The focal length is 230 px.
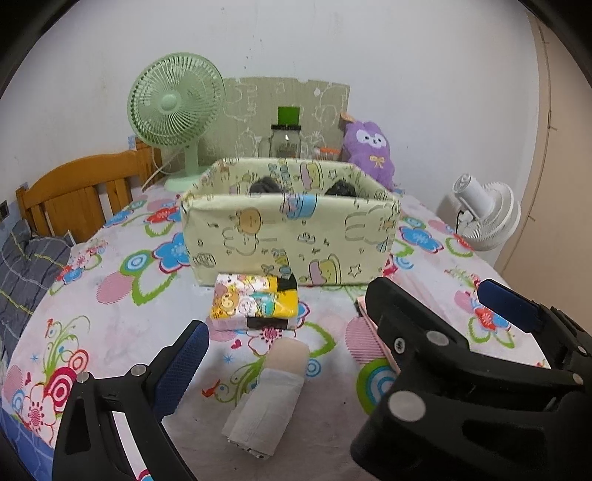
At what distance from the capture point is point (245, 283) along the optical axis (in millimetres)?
199

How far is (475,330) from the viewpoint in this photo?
185 millimetres

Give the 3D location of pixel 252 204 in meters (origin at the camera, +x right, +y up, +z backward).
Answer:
(-0.035, 0.041, -0.168)

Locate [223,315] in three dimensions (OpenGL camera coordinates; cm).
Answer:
(-5.9, -4.4, -16.9)

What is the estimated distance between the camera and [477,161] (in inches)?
26.26

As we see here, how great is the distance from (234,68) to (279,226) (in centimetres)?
58.7

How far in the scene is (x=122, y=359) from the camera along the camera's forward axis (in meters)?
0.14

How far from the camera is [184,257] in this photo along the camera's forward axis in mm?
261

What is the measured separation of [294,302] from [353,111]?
0.63 metres

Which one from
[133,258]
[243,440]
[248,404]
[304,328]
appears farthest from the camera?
[133,258]

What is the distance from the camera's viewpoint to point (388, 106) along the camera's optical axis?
21.72 inches

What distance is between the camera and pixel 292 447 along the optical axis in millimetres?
108

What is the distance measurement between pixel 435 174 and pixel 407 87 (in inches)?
13.40

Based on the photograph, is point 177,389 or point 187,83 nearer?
point 177,389

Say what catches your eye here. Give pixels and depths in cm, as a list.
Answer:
- folded cartoon-print cloth (255, 303): 17.9 cm
- soft-sided storage box (292, 237): 19.3 cm
- rolled beige-and-white cloth (270, 396): 12.3 cm

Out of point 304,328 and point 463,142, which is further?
point 463,142

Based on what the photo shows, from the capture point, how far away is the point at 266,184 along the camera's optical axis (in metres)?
0.24

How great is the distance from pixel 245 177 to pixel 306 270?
16.8cm
